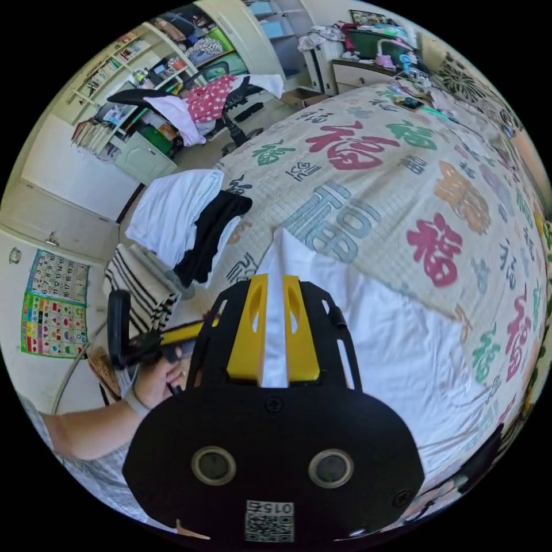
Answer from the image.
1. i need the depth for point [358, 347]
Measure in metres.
around 0.194 meters
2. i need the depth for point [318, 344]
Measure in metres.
around 0.070 meters
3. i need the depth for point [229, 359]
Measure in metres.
around 0.064 meters
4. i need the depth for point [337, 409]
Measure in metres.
around 0.042 meters
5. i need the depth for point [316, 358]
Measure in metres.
around 0.065 meters
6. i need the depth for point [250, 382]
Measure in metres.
around 0.058 meters
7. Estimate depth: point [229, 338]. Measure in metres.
around 0.072 meters
